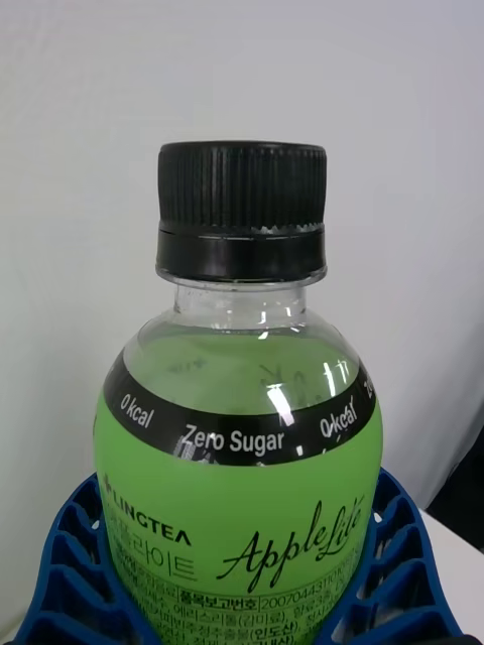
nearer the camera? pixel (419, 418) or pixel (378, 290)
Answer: pixel (378, 290)
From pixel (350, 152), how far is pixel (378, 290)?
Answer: around 5.4in
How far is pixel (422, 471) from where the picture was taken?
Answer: around 28.1in
